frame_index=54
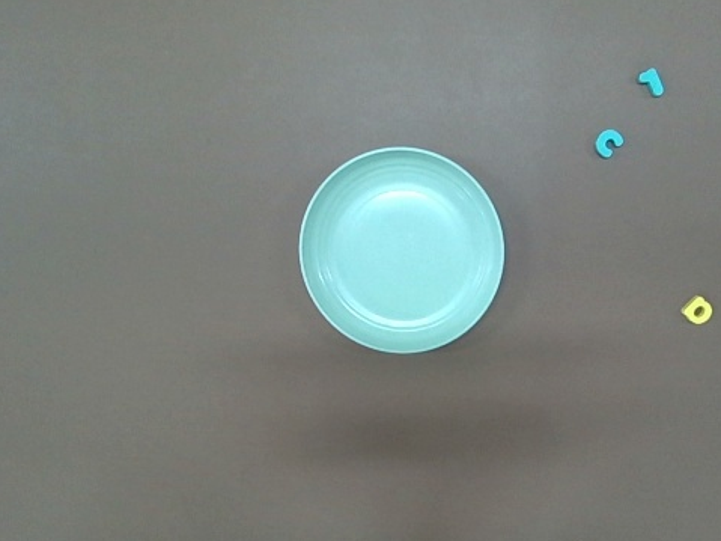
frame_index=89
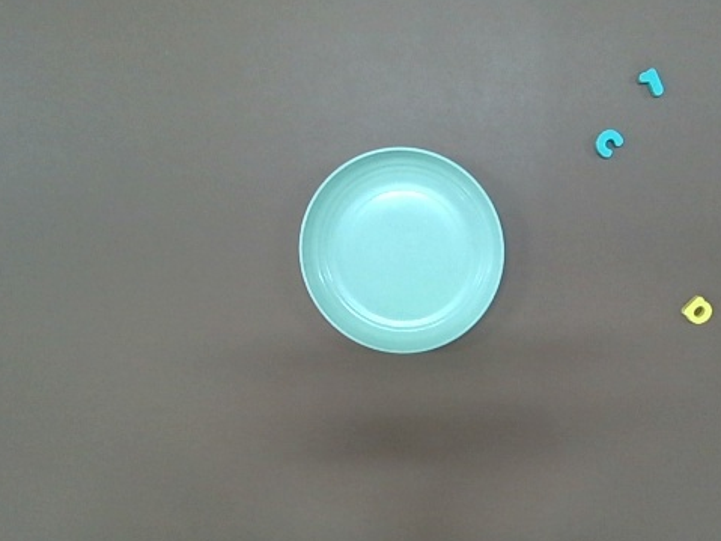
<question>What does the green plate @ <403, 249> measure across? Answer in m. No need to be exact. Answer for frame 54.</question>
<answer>0.20</answer>
